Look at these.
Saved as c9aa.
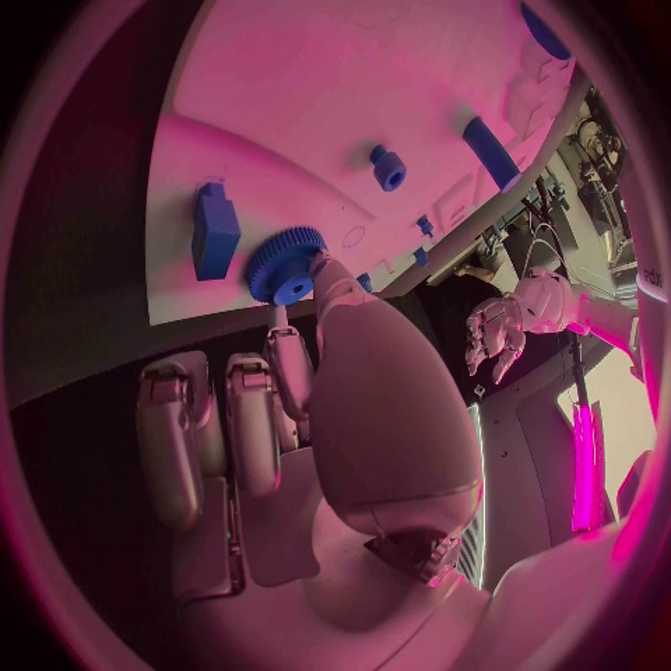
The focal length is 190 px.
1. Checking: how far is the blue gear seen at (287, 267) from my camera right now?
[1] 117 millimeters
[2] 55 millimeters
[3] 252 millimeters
[1] 117 millimeters
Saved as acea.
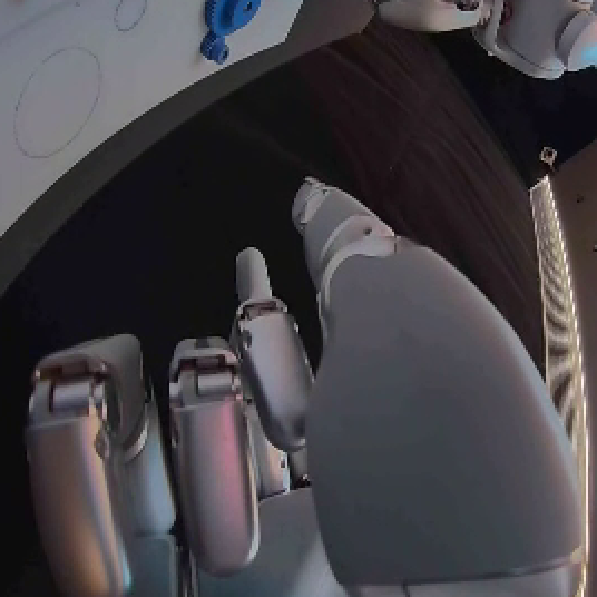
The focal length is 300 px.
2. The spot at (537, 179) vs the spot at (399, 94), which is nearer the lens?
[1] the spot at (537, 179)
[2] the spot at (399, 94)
[2] the spot at (399, 94)
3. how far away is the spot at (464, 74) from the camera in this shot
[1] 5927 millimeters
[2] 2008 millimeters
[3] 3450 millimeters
[2] 2008 millimeters
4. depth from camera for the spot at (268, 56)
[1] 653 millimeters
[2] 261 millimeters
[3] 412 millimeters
[3] 412 millimeters
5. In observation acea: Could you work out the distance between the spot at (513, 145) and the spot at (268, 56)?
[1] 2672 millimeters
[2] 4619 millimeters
[1] 2672 millimeters
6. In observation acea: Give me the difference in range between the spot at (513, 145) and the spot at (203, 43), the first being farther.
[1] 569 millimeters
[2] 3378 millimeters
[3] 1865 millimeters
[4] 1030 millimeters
[3] 1865 millimeters
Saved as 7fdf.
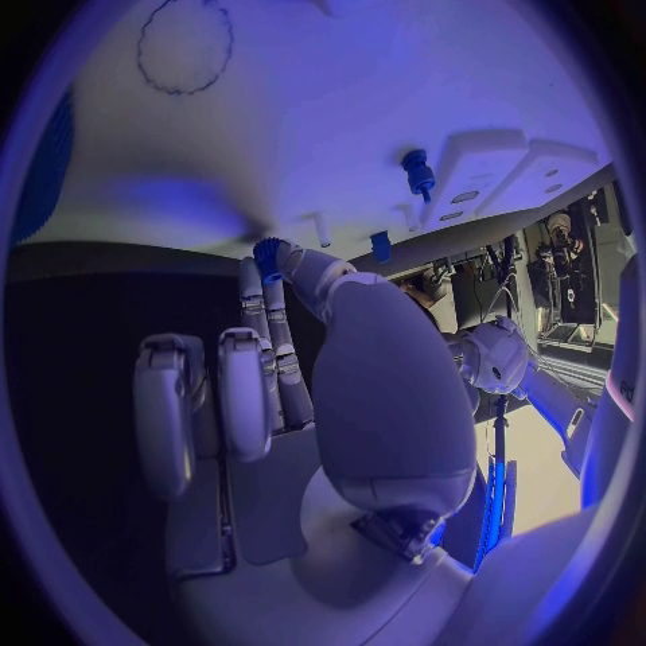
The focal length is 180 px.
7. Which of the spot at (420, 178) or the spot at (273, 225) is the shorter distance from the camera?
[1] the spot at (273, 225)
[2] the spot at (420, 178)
[2] the spot at (420, 178)
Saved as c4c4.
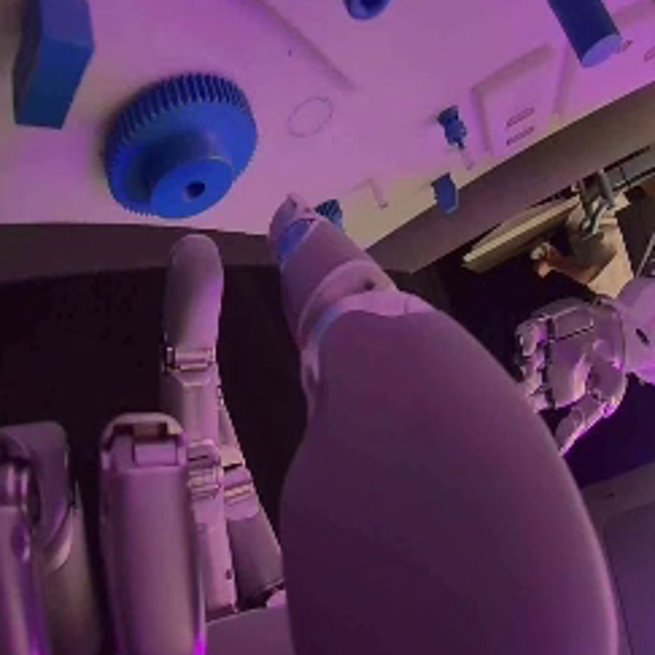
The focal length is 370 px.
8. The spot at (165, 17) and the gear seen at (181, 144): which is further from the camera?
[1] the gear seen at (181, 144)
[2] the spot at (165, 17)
[1] the gear seen at (181, 144)
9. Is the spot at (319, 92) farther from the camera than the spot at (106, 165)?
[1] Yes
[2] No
[1] Yes
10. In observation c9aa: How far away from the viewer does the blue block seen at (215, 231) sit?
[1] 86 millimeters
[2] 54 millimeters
[2] 54 millimeters
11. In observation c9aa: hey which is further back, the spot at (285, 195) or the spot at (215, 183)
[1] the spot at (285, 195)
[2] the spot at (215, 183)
[1] the spot at (285, 195)
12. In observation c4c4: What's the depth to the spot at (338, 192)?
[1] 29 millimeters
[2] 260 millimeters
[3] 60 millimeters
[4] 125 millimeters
[2] 260 millimeters
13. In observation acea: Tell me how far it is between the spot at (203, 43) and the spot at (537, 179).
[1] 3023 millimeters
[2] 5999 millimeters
[1] 3023 millimeters
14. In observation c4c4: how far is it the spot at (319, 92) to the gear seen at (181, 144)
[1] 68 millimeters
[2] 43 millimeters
[1] 68 millimeters
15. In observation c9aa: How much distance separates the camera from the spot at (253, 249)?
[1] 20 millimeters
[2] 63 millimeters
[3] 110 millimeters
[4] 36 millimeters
[3] 110 millimeters
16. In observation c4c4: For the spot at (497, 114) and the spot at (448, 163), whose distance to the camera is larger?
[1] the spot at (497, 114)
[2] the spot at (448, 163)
[2] the spot at (448, 163)
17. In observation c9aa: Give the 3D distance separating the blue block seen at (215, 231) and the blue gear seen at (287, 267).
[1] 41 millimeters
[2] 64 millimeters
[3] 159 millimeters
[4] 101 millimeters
[2] 64 millimeters
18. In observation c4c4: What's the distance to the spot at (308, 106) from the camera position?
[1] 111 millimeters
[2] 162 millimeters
[2] 162 millimeters
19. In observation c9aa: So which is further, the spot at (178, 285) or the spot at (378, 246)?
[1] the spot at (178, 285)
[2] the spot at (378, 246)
[2] the spot at (378, 246)
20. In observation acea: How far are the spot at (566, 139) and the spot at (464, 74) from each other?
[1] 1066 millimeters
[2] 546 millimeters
[1] 1066 millimeters
